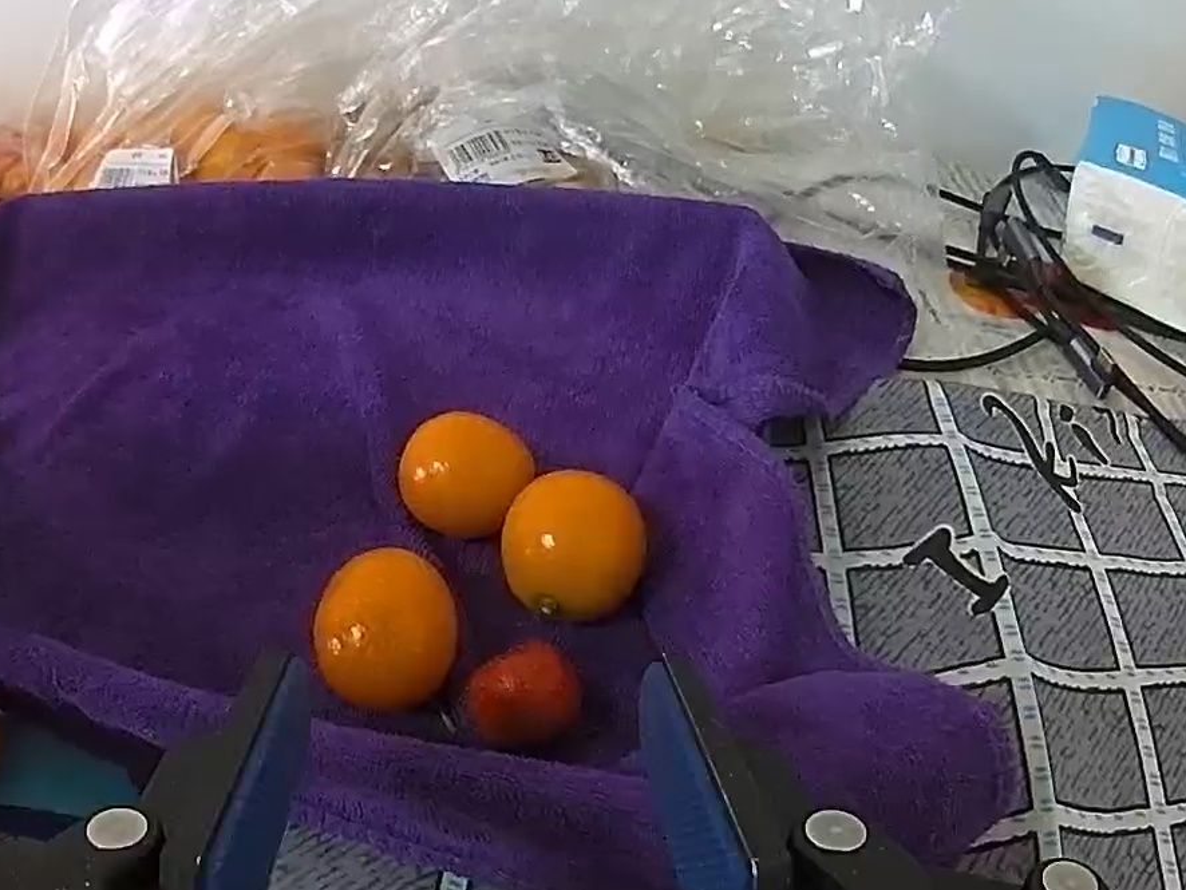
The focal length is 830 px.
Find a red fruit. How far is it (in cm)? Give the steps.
Position in the image: (522, 695)
Endpoints: (471, 725), (575, 671)
Span in the image = √((575 − 471)² + (725 − 671)²) = 117 px
True span ≈ 2.3 cm
Distance from the camera = focal length × true span / span in the image = 830 × 2.3 / 117 = 16.3 cm
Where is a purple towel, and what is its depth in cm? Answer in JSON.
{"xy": [194, 380], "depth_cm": 26.6}
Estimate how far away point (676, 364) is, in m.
0.249
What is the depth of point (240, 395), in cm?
25.8
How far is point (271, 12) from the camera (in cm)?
34.7
